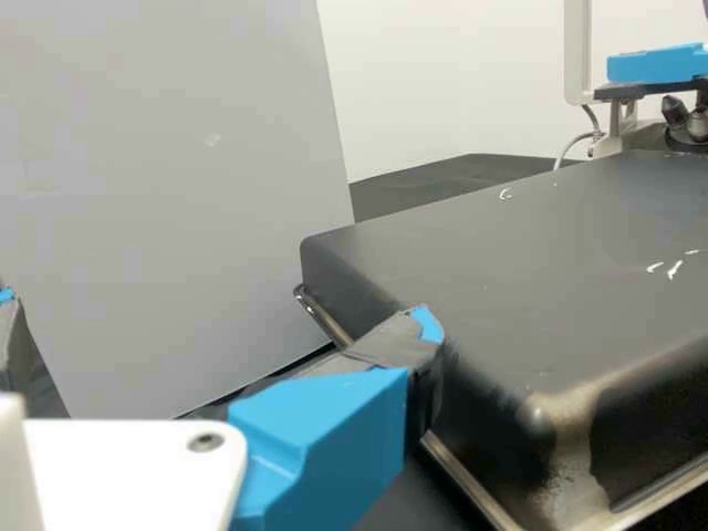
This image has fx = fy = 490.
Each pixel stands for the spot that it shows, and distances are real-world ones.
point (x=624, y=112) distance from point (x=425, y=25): 28 inches.
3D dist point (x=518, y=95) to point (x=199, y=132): 36 inches.
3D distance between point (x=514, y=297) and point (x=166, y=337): 11 inches.
